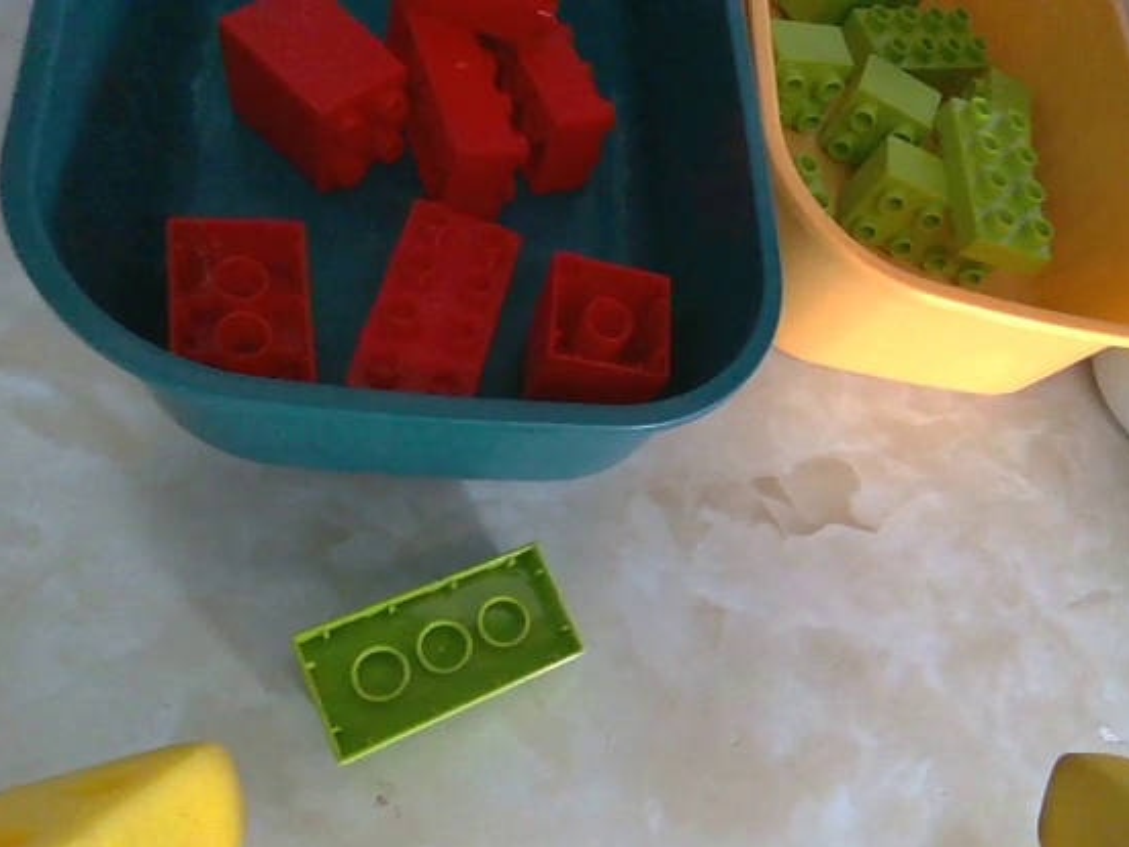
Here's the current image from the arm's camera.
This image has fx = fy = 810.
Which is at less depth: the lime brick @ (x=886, y=103) or the dark teal tray @ (x=123, y=142)?
Answer:
The dark teal tray is the nearer one.
Hey, how wide's the lime brick @ (x=886, y=103)? I need it in inches.
Answer:
1.2 inches, roughly.
